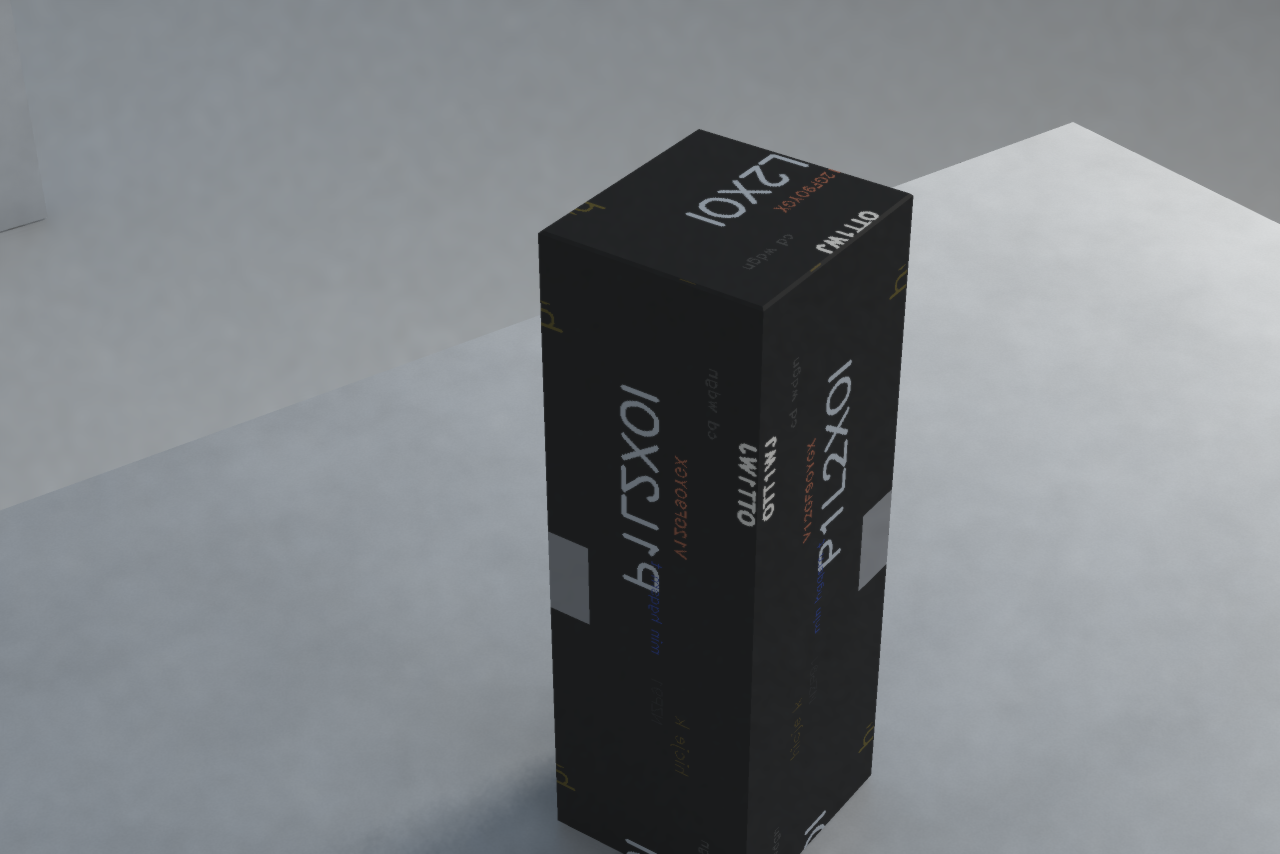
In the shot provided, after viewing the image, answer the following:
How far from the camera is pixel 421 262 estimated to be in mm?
2400

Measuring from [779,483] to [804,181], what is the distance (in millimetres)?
82

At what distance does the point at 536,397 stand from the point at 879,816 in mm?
265

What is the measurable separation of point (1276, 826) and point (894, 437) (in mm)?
180

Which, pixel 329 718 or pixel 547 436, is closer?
pixel 547 436

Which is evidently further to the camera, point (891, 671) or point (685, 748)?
point (891, 671)

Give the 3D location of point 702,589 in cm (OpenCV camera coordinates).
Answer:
(1.7, 4.3, 58.8)

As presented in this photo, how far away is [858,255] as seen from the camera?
1.847ft

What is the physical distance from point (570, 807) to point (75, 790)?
0.516 feet

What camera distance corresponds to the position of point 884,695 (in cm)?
72.6

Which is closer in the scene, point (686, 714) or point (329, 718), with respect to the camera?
point (686, 714)

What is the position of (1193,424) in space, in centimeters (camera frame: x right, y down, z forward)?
(21.6, -0.1, 85.9)

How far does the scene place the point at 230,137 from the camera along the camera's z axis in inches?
104.60

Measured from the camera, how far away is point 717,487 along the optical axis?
567mm

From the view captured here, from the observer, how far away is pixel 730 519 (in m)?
0.570

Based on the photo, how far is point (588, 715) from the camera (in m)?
0.643

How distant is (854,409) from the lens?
592 millimetres

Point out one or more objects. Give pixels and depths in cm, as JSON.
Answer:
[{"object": "box", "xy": [719, 494], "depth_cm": 56.8}]
